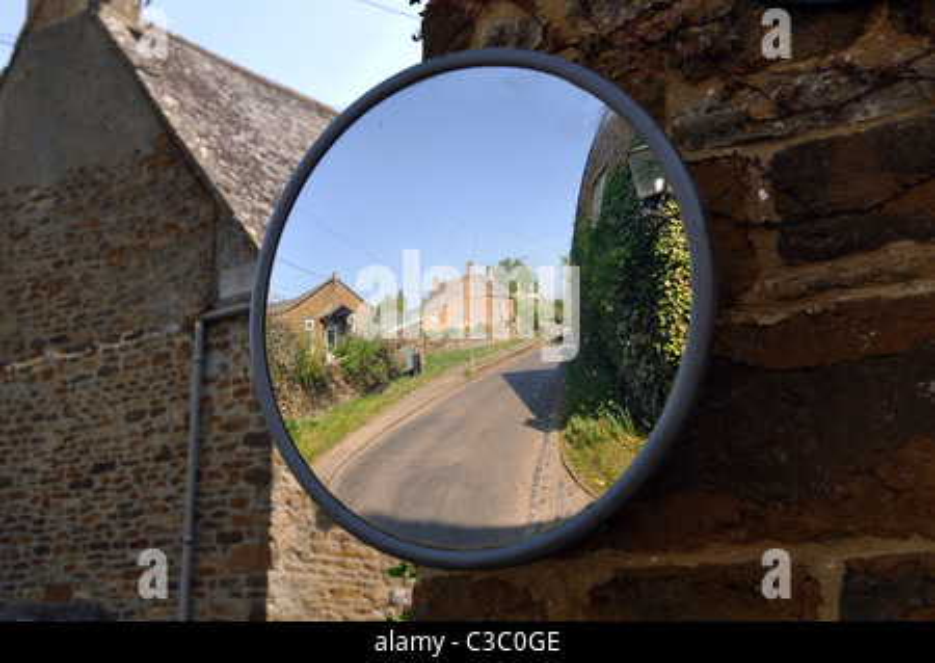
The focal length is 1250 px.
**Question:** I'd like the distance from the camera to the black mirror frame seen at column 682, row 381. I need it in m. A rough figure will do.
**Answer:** 1.3 metres

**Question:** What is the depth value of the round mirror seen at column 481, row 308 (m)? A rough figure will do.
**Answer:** 1.5 metres

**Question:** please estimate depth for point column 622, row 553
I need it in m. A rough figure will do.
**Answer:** 1.4 metres

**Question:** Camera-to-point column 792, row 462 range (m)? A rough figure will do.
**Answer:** 1.3 metres

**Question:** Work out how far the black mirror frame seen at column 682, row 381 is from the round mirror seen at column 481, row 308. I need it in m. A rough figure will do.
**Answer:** 0.3 metres

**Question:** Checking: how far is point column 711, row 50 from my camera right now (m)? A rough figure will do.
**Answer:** 1.5 metres

